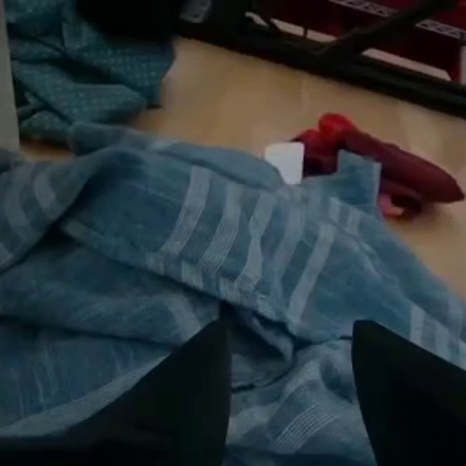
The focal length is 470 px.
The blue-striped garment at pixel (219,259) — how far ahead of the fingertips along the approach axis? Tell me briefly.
6cm.
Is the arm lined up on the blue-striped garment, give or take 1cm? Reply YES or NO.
NO
